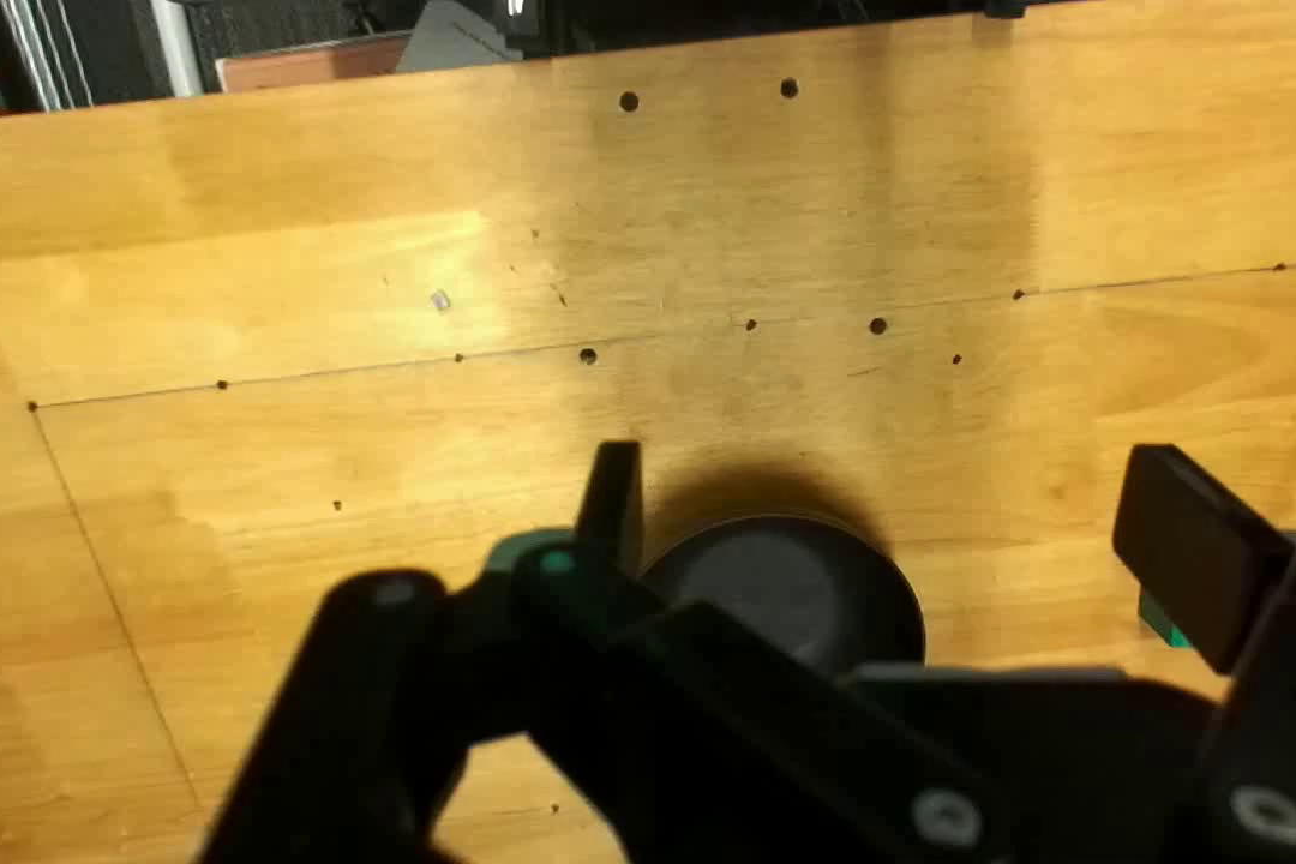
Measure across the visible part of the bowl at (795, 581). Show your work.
Physical size ≈ 14.8 cm
Opposite edges: (690, 537), (925, 642)
Size in pixels = √((925 - 690)² + (642 - 537)²) = 257 px
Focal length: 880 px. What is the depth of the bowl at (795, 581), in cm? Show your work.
Depth = focal length × physical size / size in pixels = 880 × 14.8 / 257 = 50.7 cm
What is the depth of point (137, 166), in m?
0.46
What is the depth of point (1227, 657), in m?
0.13
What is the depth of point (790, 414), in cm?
50.5
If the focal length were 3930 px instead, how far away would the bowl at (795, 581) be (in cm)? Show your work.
Depth = focal length × physical size / size in pixels = 3930 × 14.8 / 257 = 226.3 cm
